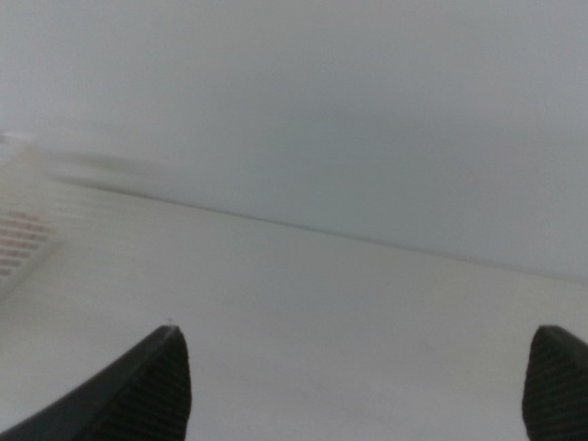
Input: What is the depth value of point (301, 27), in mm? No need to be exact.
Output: Around 525 mm.
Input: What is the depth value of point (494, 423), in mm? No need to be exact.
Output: Around 448 mm.
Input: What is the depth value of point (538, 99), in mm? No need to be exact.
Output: Around 471 mm.
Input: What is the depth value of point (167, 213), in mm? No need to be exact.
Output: Around 724 mm.
